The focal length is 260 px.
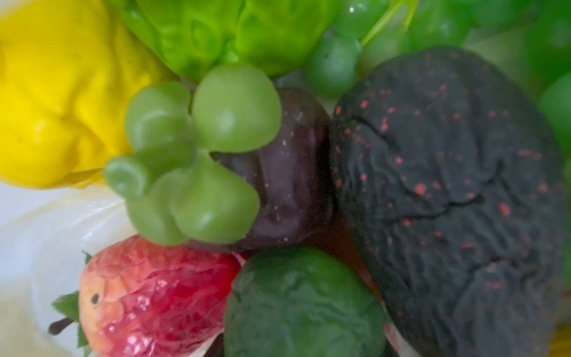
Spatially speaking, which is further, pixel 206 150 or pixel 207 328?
pixel 207 328

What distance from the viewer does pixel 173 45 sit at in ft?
0.253

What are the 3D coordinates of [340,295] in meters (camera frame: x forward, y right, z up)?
(0.069, 0.015, -0.030)

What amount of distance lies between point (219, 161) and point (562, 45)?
0.092m

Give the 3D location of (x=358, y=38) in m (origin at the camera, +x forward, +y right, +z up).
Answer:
(0.093, 0.025, 0.045)

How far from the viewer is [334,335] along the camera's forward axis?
64 mm

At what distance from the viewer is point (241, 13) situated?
2.82 inches

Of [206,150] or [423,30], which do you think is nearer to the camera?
[206,150]

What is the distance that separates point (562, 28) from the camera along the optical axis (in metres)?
0.066

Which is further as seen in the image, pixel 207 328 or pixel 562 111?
pixel 207 328

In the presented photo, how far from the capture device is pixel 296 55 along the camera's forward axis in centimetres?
8.3

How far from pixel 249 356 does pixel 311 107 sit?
65 millimetres

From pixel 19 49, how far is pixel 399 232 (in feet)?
0.341

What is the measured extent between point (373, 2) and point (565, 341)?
0.380ft

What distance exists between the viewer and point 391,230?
6.0cm

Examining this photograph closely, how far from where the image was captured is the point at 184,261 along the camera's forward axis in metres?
0.091

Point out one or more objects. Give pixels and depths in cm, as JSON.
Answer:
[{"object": "wrinkled dark green fruit", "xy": [300, 287], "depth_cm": 6.9}]

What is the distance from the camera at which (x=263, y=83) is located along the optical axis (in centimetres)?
6.3
